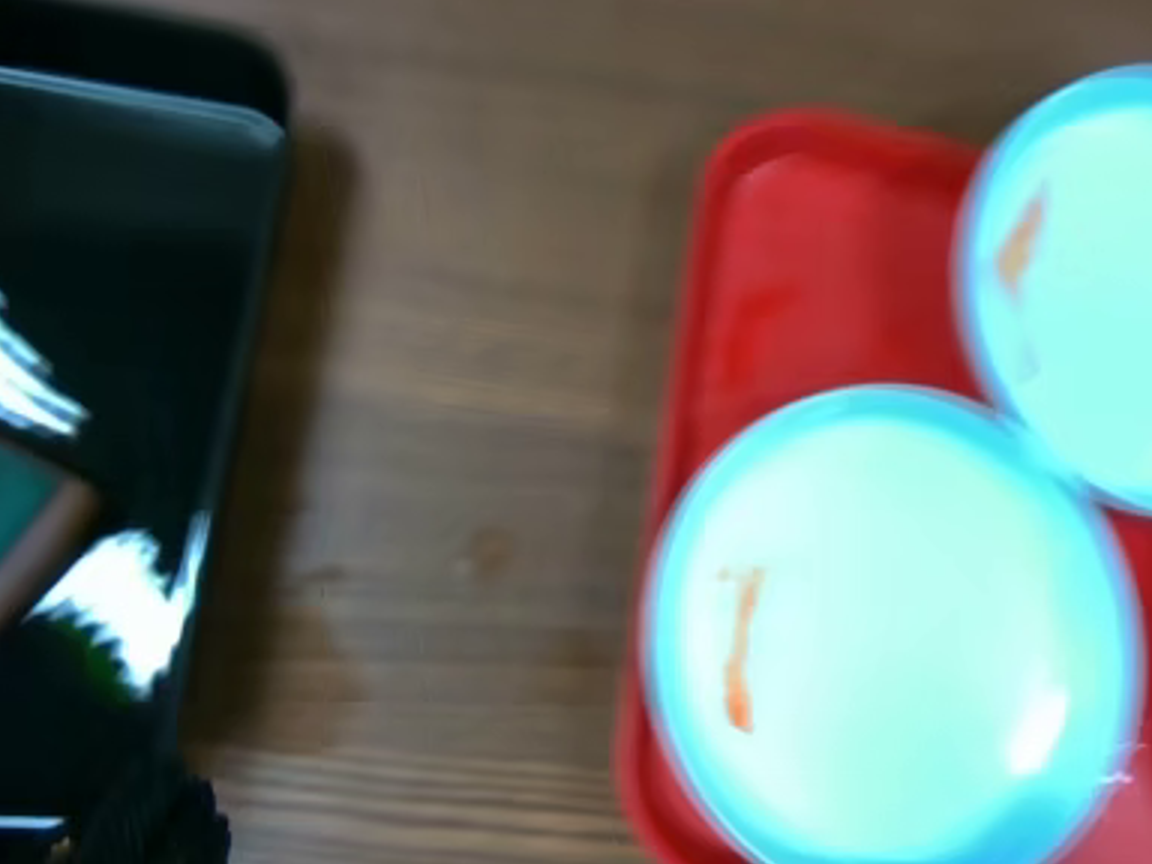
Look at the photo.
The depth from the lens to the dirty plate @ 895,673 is 36.3 centimetres.
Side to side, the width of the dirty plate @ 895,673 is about 18.6 centimetres.
